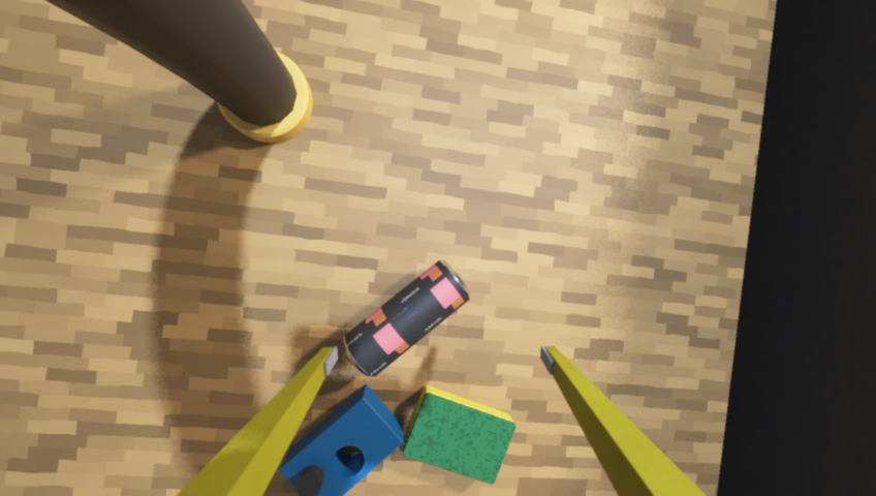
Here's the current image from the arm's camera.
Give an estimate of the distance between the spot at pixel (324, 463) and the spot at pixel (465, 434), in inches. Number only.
5.8
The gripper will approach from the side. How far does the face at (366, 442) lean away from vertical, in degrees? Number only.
90
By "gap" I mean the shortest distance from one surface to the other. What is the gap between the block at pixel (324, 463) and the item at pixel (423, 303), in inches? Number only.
0.9
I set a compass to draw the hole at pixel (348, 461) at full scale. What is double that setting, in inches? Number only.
1.3
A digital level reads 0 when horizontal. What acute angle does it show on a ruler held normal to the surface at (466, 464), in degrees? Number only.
90
